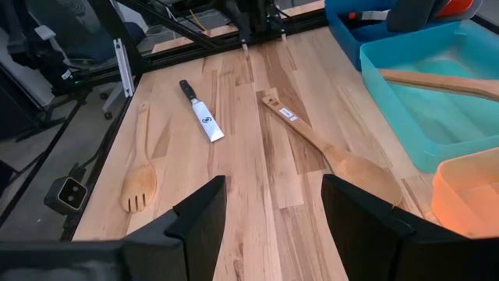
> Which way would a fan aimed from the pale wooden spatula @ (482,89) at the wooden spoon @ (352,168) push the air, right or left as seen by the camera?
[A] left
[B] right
A
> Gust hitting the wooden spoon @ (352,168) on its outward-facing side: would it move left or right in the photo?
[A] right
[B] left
B
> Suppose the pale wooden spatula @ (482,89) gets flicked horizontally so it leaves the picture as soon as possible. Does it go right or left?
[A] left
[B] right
B
